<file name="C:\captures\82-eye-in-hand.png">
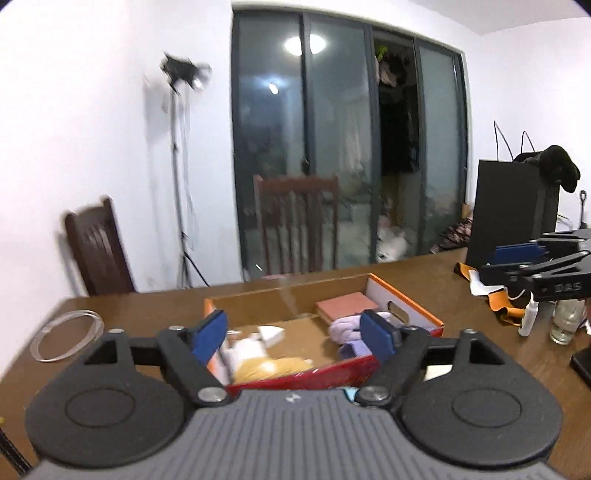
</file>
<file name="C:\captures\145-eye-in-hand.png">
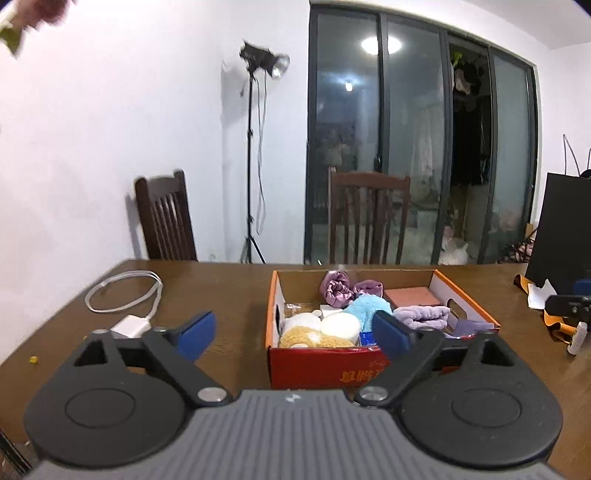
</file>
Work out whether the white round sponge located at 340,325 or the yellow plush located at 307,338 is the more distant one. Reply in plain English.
That's the white round sponge.
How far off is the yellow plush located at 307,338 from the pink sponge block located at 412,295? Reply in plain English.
Looks like 0.26m.
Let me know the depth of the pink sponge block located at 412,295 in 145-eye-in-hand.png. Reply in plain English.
Maybe 0.49m.
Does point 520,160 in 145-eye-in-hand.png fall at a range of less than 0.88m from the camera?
no
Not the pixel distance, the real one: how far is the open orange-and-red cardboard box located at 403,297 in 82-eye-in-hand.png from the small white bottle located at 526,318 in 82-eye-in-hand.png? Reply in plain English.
The distance is about 0.27m.
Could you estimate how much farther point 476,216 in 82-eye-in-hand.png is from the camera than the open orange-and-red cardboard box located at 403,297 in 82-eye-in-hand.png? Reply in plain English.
Point 476,216 in 82-eye-in-hand.png is 0.24m farther back.
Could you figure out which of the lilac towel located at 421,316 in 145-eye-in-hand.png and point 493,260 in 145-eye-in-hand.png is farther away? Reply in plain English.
Point 493,260 in 145-eye-in-hand.png is the more distant one.
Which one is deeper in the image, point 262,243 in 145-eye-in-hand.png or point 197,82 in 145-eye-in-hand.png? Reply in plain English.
Point 262,243 in 145-eye-in-hand.png is further away.
